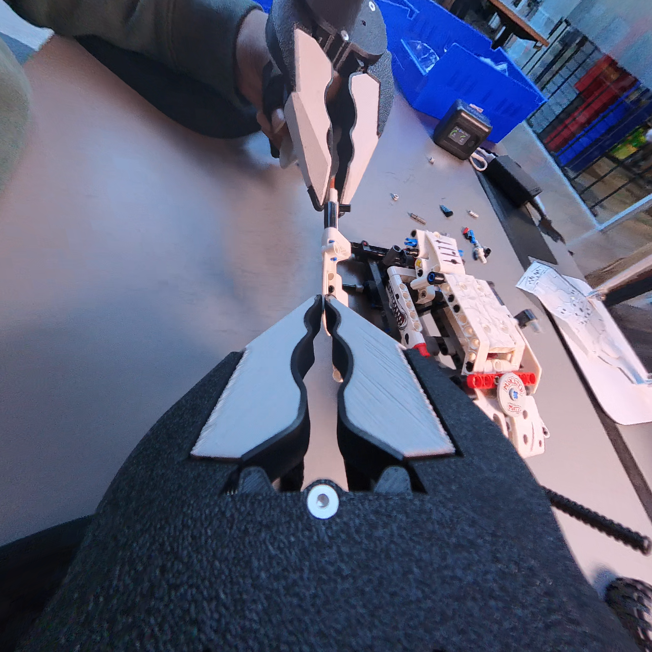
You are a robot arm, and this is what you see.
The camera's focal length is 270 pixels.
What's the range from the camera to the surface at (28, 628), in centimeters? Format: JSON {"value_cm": 9.4}
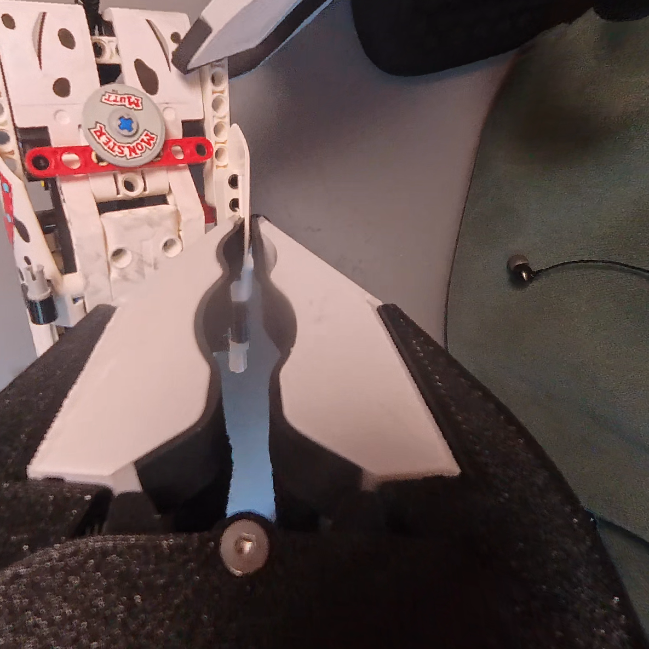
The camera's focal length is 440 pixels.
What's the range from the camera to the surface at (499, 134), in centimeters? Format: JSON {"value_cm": 34.0}
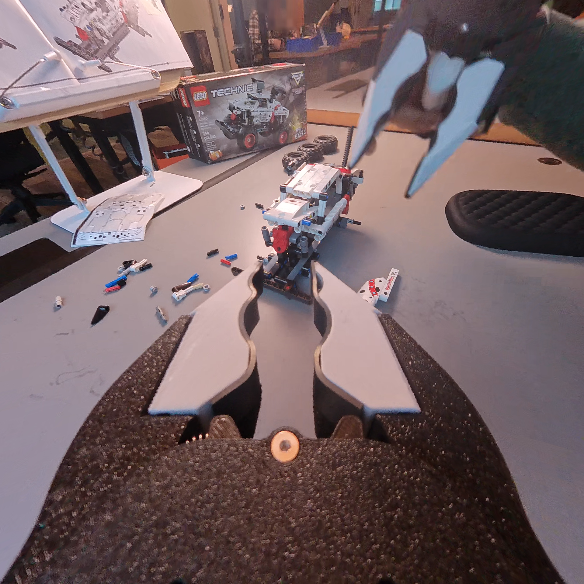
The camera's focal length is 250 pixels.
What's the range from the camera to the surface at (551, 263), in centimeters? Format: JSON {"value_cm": 27.7}
